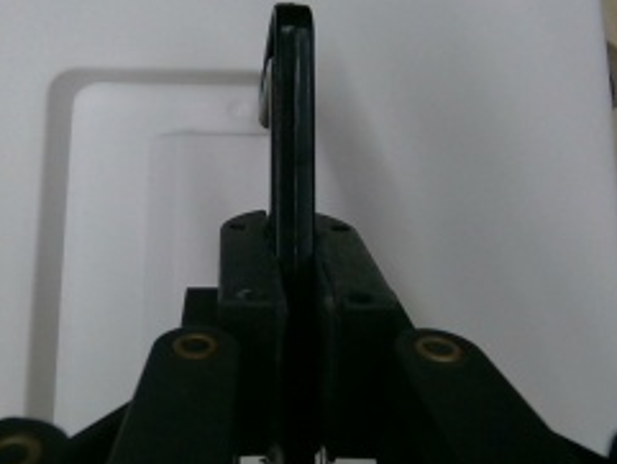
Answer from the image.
range to point [80, 8]: 132 millimeters.
distance camera to point [398, 129]: 142 millimeters.
point [382, 239] distance from viewpoint: 136 millimeters.
distance from camera to point [24, 96]: 124 millimeters.
viewer distance to point [323, 252]: 91 millimeters.
point [154, 221] distance to camera: 128 millimeters.
camera-to-point [239, 47] distance: 138 millimeters.
direct distance point [24, 96]–point [398, 129]: 92 millimeters.
